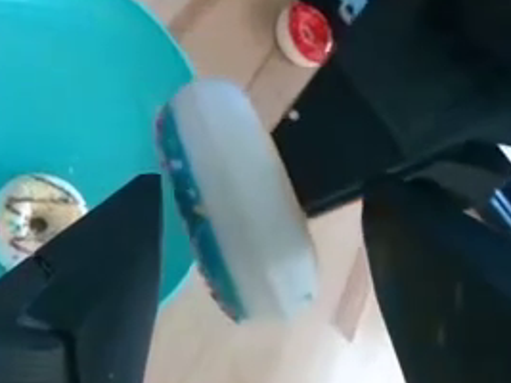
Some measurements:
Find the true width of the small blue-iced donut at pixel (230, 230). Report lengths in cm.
2.0 centimeters.
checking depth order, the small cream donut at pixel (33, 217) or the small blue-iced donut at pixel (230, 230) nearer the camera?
The small blue-iced donut.
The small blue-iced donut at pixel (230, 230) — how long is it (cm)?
4.6 centimeters.
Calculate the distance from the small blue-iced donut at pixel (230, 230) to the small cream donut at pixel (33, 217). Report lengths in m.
0.200 meters.
